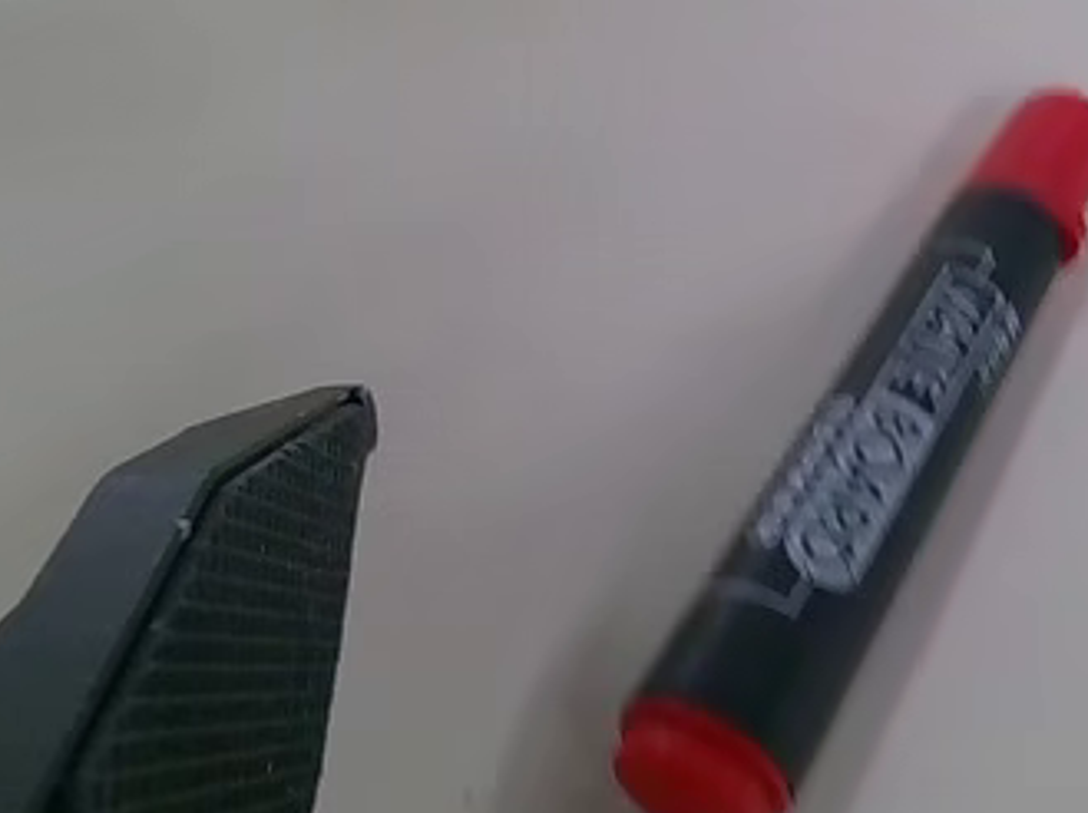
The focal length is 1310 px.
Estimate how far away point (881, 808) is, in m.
0.131
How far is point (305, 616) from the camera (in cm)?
8.6
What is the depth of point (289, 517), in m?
0.084
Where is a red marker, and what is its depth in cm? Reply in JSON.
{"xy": [864, 464], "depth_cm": 14.3}
